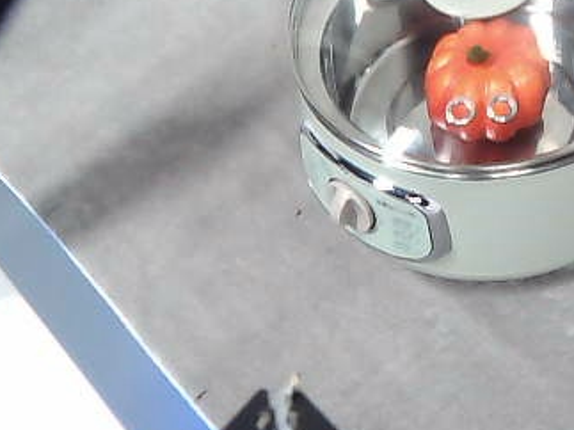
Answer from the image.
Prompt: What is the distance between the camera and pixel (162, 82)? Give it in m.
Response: 0.723

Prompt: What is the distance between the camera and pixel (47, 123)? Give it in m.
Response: 0.725

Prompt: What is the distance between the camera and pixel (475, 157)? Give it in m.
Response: 0.551

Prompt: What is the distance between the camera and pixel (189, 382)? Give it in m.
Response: 0.556

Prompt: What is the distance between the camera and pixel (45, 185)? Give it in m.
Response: 0.684

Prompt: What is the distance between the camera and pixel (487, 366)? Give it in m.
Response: 0.518

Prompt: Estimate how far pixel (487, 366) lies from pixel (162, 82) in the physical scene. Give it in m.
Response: 0.385

